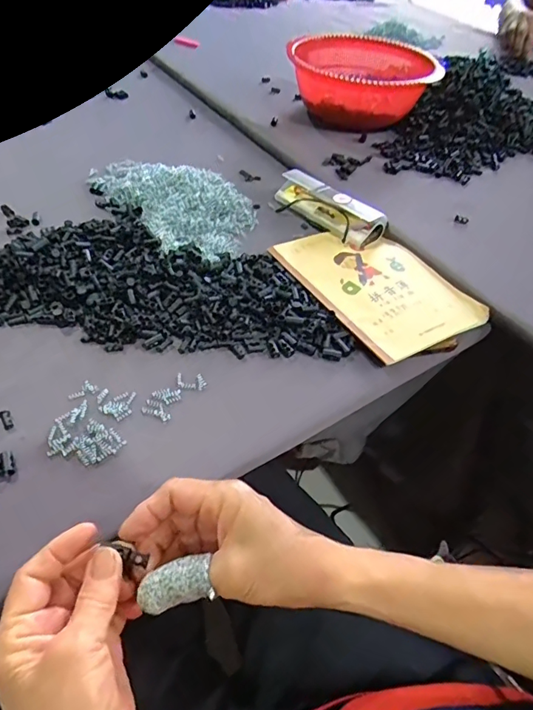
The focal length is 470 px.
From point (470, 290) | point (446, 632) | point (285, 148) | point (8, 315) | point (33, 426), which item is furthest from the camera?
point (285, 148)

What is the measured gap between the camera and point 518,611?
0.27m

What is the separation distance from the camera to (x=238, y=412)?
0.41 meters

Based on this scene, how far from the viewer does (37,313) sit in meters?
0.47

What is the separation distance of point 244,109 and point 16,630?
803mm

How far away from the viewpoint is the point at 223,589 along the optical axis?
0.851 feet

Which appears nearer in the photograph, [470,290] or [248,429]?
[248,429]

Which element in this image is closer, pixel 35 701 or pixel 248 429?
pixel 35 701

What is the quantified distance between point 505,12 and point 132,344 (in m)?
1.37

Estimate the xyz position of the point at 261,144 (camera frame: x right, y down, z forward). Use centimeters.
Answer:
(-0.7, -33.4, 74.9)

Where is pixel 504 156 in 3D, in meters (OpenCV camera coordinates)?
(0.370, -0.308, 0.734)

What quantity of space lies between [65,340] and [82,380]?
56 mm

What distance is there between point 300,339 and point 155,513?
229 mm

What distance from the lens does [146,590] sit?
0.866 feet

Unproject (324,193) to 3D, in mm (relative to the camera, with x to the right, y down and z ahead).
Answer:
(73, -203, 594)

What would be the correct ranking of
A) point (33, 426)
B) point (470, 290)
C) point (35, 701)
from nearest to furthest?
point (35, 701) < point (33, 426) < point (470, 290)

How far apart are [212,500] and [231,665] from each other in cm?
23.9

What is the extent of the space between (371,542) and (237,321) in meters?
0.59

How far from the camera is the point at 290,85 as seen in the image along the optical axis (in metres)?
0.90

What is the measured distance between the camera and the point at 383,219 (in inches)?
22.24

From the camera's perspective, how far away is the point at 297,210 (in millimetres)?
618

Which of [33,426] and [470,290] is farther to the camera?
[470,290]

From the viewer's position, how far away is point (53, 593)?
0.27 meters
